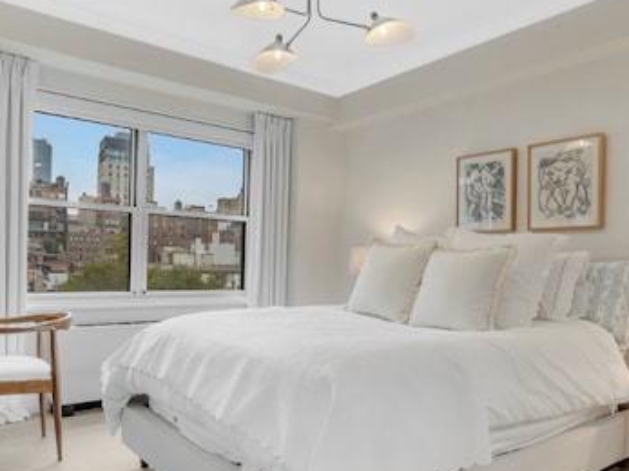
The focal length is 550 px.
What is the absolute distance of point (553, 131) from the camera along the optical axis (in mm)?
3527

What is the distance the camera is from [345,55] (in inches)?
179

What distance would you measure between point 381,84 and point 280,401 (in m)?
3.49

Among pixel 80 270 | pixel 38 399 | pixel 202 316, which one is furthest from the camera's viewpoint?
pixel 80 270

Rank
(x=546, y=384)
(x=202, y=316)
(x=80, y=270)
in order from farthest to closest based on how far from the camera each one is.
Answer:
(x=80, y=270)
(x=202, y=316)
(x=546, y=384)

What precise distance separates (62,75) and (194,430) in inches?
117

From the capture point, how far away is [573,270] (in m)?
2.93

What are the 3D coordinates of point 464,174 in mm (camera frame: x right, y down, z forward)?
(1134, -445, 4059)

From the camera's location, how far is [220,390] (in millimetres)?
2028

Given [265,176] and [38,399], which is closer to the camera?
[38,399]

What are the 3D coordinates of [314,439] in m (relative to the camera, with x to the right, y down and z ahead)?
(0.00, 0.61, 1.60)

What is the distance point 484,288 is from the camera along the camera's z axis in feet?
8.54

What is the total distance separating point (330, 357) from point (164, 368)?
97 centimetres

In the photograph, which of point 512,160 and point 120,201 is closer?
point 512,160

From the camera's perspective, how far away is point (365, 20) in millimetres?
3932

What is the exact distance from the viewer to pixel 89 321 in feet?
13.5

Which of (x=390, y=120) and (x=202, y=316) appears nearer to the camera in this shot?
(x=202, y=316)

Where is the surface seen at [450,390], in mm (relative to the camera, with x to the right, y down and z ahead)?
(482, 550, 1864)

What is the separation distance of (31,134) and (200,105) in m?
1.34

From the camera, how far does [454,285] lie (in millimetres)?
2670

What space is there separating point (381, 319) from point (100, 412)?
7.44 feet

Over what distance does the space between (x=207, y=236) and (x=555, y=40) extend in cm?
310

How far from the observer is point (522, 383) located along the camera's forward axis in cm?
214
